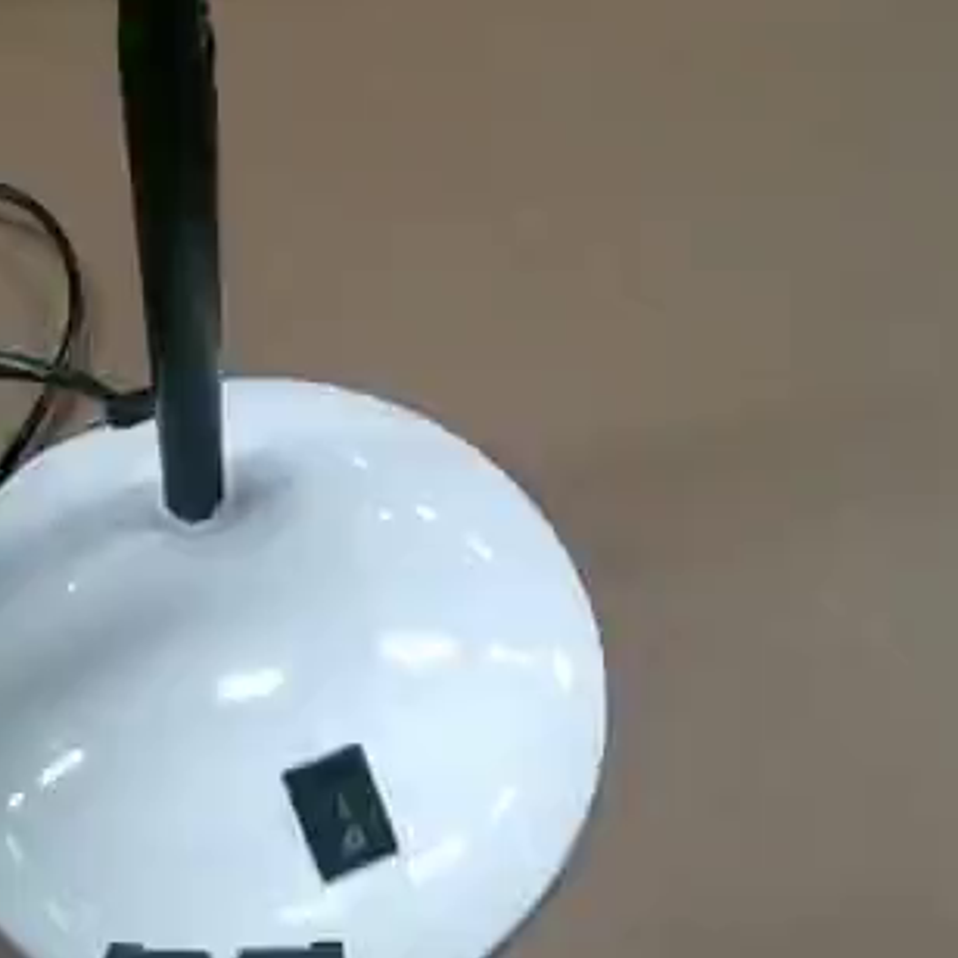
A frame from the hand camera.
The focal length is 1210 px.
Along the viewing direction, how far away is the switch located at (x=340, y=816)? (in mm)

Close to 224 millimetres.

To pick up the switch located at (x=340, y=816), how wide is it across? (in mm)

16 millimetres wide.

